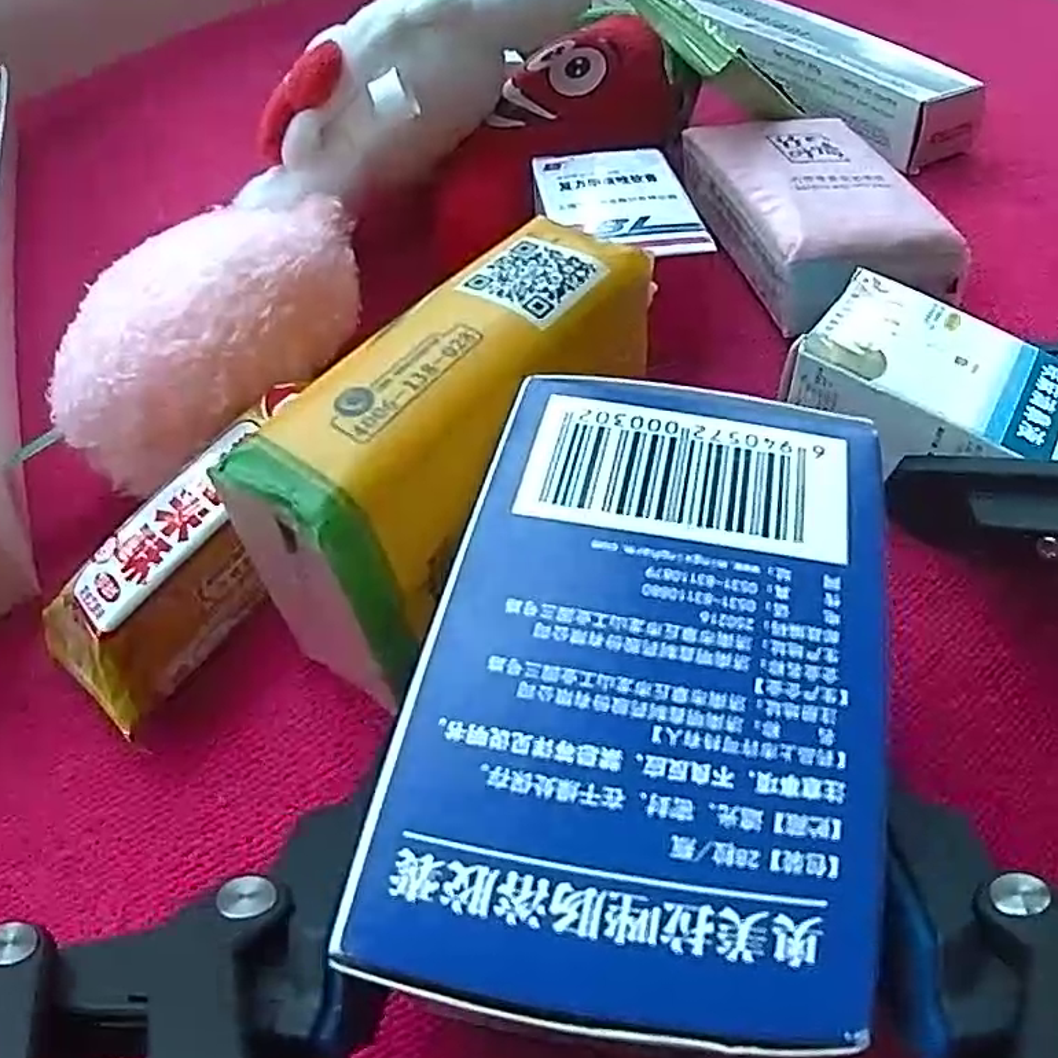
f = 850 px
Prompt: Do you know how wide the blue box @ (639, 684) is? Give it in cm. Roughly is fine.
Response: 5 cm

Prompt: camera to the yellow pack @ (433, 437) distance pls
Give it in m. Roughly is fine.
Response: 0.12 m

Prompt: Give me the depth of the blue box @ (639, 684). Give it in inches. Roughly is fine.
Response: 3 in

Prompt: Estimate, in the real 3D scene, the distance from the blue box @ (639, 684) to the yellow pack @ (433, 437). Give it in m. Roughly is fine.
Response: 0.05 m

